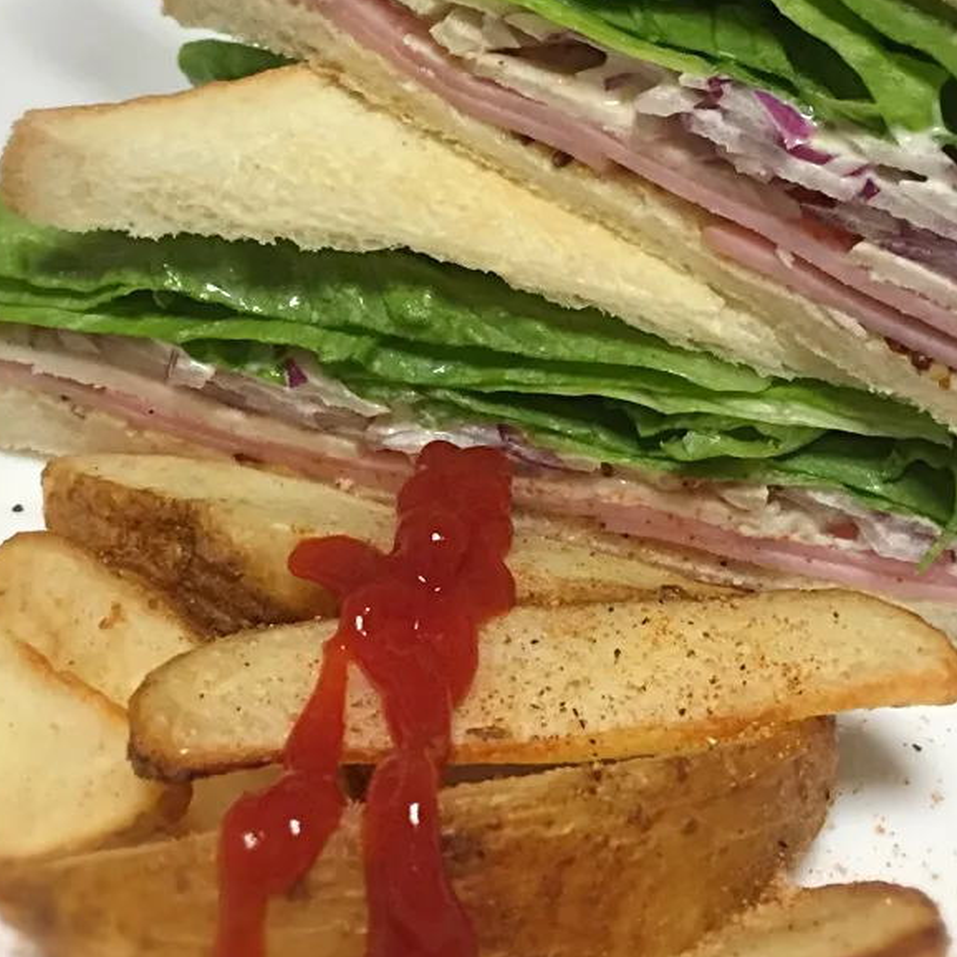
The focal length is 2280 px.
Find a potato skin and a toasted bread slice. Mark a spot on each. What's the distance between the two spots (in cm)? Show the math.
Potato skin: at (502, 865), depth ~ 20.9 cm
Toasted bread slice: at (265, 590), depth ~ 23.9 cm
Offset in the image plane ~ 3.4 cm
Depth offset = 23.9 - 20.9 = 3.0 cm
Straight-line distance = sqrt(offset in the image plane**2 + depth offset**2) = sqrt(3.4**2 + 3.0**2) = 4.5 cm
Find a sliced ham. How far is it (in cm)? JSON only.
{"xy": [568, 495], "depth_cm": 27.7}
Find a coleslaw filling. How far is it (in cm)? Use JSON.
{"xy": [548, 472], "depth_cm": 27.8}
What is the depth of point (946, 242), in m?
0.241
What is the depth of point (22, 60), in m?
0.320
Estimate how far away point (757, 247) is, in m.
0.252
